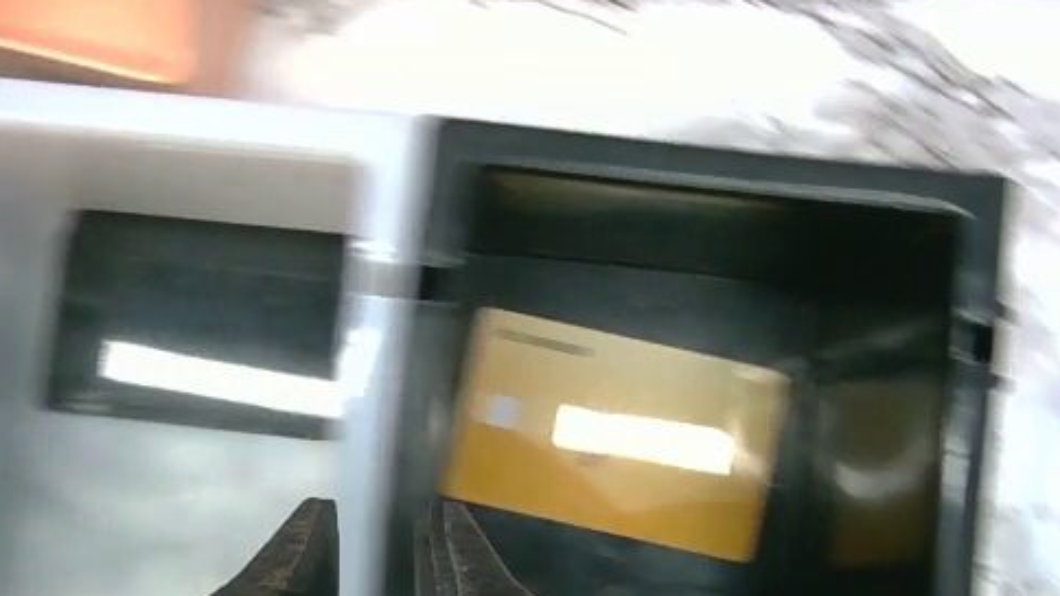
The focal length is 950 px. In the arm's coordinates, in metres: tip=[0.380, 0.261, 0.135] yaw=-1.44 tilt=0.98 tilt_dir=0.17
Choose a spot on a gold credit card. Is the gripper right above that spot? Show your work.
Gold credit card: at (618, 428)
Going straight down, the gripper lands at: (398, 516)
Error right in the image ≈ 0.055 m
Error up in the image ≈ 0.023 m
Image right, in the arm's axes = (cos(yaw), sin(yaw)) = (cos(-1.44), sin(-1.44)) = (0.130, -0.991)
Image up, in the arm's axes = (-sin(yaw), cos(yaw)) = (0.991, 0.130)
Move = error right × image right + error up × image up = 0.055 × (0.130, -0.991) + 0.023 × (0.991, 0.130) = (0.030, -0.052) m
Target = tip + move = (0.380, 0.261) + (0.030, -0.052) = (0.410, 0.209) m
Distance to move = √(0.030² + (-0.052)²) = 0.060 m
Lined up (within 0.02 m)? 0.060 ≥ 0.02, so no
